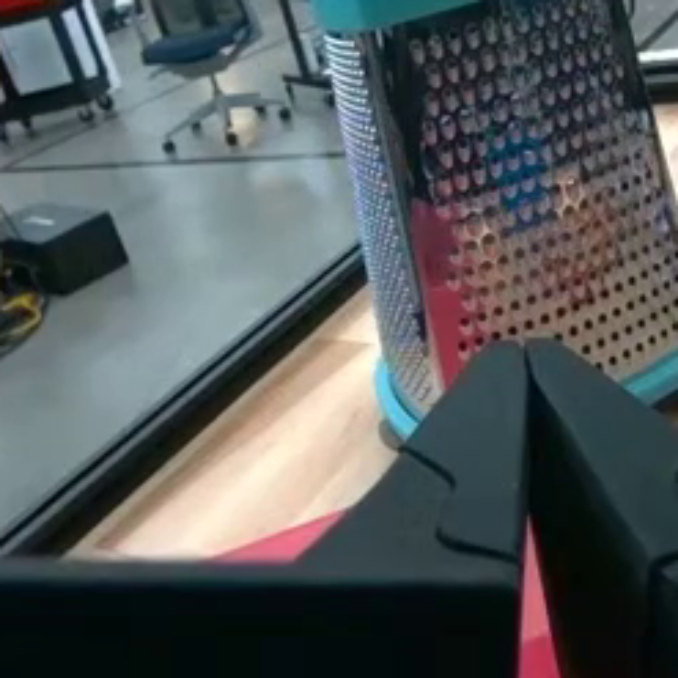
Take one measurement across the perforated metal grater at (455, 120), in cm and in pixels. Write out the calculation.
True size: about 11.5 cm
Edge pixels: (348, 146), (639, 77)
Size in pixels = sqrt((639 - 348)^2 + (146 - 77)^2) = 299 px
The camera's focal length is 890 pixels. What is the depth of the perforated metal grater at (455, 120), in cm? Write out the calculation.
Depth = focal length * true size / size in pixels = 890 * 11.5 / 299 = 34.2 cm
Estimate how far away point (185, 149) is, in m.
4.37
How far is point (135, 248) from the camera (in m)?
3.23
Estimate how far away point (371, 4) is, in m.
0.30
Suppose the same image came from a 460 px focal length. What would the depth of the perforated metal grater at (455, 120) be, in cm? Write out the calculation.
Depth = focal length * true size / size in pixels = 460 * 11.5 / 299 = 17.7 cm
